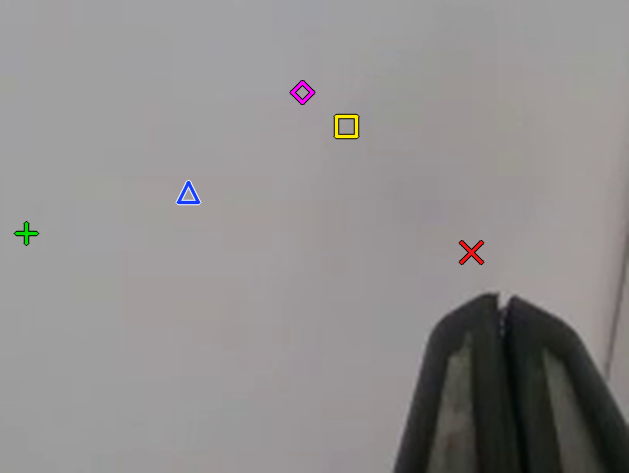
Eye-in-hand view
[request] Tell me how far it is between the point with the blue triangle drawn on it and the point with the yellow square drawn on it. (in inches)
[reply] 4.2 in
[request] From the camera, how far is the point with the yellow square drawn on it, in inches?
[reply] 24.8 in
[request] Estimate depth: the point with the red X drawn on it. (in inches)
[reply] 26.7 in
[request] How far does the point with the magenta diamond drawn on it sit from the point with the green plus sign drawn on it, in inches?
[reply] 7.9 in
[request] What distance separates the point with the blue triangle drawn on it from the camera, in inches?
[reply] 25.9 in
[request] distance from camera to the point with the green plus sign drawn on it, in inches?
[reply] 26.6 in
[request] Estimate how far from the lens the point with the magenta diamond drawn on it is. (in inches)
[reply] 24.4 in
